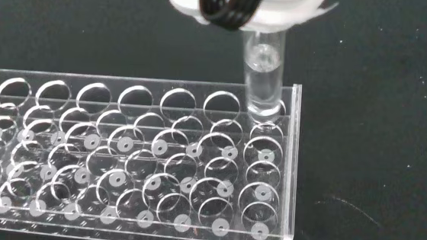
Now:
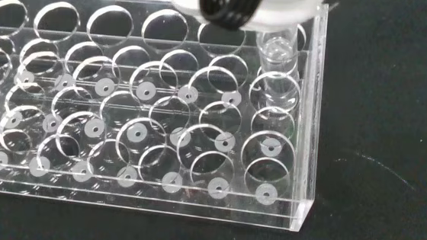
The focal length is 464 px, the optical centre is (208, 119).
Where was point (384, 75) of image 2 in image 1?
[354, 132]
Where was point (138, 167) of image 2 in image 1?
[156, 211]
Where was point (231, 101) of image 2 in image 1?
[229, 155]
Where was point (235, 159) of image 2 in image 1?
[234, 202]
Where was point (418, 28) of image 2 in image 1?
[380, 93]
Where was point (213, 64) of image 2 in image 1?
[215, 127]
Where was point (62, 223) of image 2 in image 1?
out of view
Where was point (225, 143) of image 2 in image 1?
[225, 190]
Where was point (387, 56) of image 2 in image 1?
[356, 115]
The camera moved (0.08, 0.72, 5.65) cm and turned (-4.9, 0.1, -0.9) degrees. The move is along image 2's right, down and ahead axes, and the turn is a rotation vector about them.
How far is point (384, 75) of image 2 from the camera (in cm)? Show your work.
Same point in image 1: (354, 132)
Lens distortion: small
Without the rotation = (354, 132) rotated by (4.9, -0.1, 0.9) degrees = (353, 95)
Disparity in x = 353 - 384 = -31 px
Pixels from centre = 353 - 208 = 145 px
Depth = (focal length * move right - pixels from centre * move ahead) / disparity = (464 * 0.08 - 145 * 5.65) / (-31) = (37.12 - 819.25) / (-31) = -782.13 / (-31) = 25.2 cm
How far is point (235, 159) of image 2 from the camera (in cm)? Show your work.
Same point in image 1: (234, 202)
Lens distortion: small
Without the rotation = (234, 202) rotated by (4.9, -0.1, 0.9) degrees = (232, 162)
Disparity in x = 232 - 235 = -3 px, too small to triangulate
Depth ~ 23.7 cm
